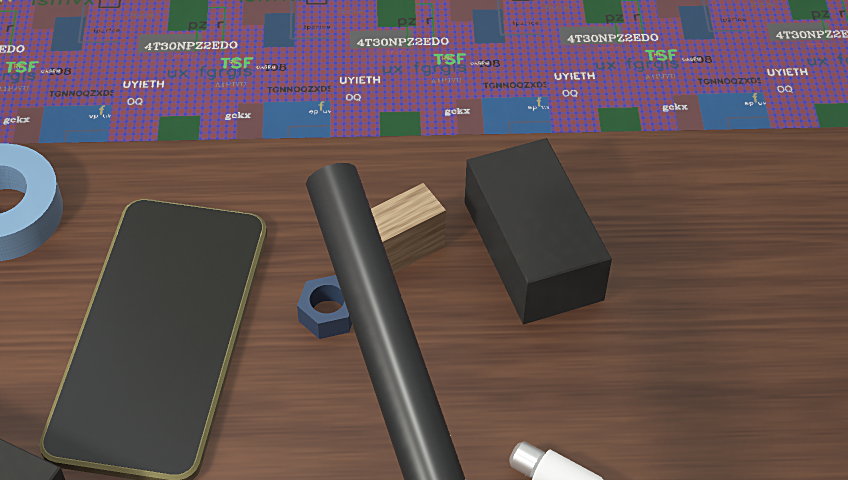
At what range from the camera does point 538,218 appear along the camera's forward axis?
737 millimetres

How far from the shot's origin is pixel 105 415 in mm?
701

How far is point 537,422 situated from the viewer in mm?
710

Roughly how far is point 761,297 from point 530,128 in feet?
3.979

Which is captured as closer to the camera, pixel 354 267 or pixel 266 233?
pixel 354 267

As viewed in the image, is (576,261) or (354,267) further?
(576,261)

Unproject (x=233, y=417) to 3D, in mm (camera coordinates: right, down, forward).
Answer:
(-88, 82, 710)

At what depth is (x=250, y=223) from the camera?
30.26 inches

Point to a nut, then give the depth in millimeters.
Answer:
[323,320], 727 millimeters

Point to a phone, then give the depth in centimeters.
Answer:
(156,343), 72.5 centimeters

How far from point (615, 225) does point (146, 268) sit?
0.237 m

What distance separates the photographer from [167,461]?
2.254 feet

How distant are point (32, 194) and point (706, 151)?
0.349 meters

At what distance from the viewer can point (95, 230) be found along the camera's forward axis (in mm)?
775

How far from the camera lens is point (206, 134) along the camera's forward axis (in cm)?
194.3

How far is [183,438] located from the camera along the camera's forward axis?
69.4cm

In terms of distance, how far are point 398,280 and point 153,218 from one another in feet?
0.419

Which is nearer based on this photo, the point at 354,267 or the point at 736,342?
the point at 354,267

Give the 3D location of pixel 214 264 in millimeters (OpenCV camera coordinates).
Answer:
(-103, 12, 753)
